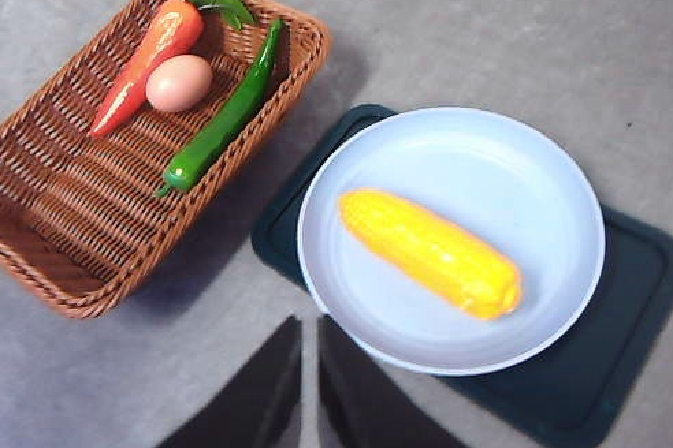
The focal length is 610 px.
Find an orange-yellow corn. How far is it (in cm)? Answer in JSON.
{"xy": [428, 250], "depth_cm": 38.8}
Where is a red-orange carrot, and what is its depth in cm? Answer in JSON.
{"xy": [148, 63], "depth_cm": 52.1}
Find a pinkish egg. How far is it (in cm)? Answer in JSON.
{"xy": [179, 82], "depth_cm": 50.6}
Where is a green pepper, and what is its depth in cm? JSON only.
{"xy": [220, 126], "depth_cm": 48.7}
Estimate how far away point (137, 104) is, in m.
0.528
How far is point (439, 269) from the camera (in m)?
0.383
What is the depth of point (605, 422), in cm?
35.7
